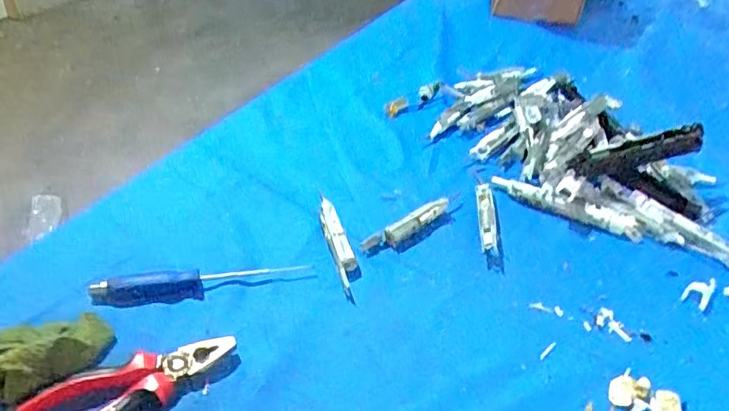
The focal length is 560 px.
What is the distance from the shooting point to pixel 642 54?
3.162 feet

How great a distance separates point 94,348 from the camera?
0.433 m

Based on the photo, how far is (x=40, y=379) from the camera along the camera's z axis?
1.351 feet

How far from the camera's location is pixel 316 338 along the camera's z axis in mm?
485

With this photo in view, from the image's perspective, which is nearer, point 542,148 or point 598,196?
point 598,196

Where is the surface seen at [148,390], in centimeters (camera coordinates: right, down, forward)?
(-15.9, 13.6, 41.2)

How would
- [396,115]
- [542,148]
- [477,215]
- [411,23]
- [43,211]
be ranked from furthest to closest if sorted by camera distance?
[43,211], [411,23], [396,115], [542,148], [477,215]

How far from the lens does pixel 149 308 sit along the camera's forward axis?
48.7 centimetres

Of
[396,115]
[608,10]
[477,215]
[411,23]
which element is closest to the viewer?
[477,215]

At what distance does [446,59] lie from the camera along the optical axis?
999 millimetres

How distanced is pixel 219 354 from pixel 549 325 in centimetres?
28.8

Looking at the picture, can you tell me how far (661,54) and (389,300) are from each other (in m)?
0.749

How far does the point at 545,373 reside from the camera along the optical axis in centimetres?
47.1

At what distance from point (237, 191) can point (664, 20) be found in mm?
891

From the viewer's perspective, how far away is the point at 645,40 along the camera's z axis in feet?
3.284

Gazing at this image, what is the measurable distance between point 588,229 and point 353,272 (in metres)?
0.260

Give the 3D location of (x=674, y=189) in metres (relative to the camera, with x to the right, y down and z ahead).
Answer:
(0.343, -0.017, 0.621)

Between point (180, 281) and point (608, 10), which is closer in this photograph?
point (180, 281)

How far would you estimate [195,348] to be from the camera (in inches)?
17.39

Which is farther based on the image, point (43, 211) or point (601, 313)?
point (43, 211)

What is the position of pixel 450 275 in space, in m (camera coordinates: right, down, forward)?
(0.083, 0.067, 0.540)

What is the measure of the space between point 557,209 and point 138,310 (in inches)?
17.16

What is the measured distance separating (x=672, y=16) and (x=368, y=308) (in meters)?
0.936
